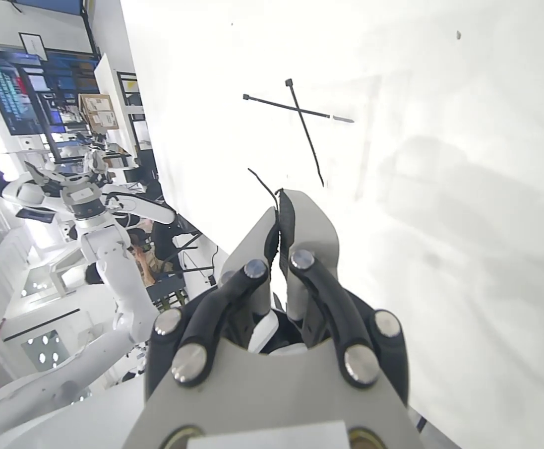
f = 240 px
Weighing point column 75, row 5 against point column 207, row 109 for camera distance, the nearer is point column 207, row 109.
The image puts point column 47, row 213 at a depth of 60 inches.
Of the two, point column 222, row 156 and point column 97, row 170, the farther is point column 97, row 170.
